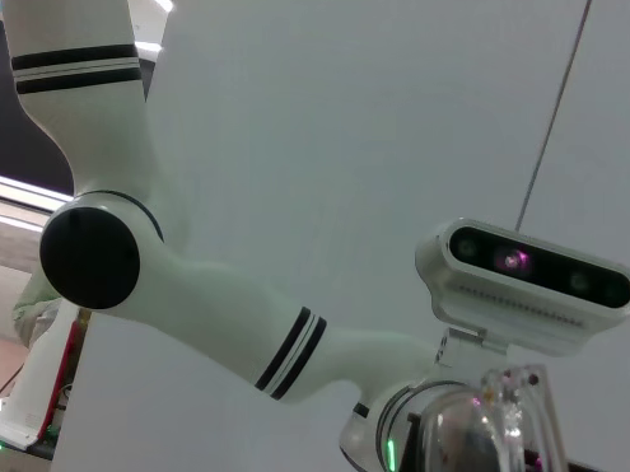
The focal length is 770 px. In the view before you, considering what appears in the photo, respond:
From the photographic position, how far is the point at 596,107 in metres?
0.698

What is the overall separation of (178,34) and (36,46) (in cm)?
33.5

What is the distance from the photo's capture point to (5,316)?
2891 mm

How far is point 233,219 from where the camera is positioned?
2.380 ft

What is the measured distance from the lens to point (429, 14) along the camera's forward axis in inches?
27.87

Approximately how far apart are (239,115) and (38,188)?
105.95 inches

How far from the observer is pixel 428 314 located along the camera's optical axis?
2.340ft

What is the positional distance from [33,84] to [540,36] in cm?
46.5

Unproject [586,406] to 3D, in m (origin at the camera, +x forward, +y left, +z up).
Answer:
(0.710, -0.247, -0.156)

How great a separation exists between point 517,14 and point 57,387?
1206 mm

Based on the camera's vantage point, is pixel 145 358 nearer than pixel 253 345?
No

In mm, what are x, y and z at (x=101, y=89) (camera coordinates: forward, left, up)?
(413, 114, 78)

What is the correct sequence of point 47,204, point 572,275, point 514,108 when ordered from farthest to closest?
point 47,204
point 514,108
point 572,275

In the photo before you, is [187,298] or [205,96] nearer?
[187,298]

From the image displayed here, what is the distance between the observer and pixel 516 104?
0.704 m

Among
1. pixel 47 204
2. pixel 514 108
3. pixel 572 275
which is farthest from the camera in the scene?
pixel 47 204

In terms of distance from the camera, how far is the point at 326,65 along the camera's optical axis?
0.715m

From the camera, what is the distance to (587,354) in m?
0.711

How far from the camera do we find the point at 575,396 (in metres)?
0.711

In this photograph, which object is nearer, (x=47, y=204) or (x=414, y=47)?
(x=414, y=47)

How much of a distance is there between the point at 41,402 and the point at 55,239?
1.258m

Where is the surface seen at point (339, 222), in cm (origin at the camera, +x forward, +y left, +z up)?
(71.8, -2.3, 1.3)

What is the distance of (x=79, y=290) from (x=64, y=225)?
35 millimetres
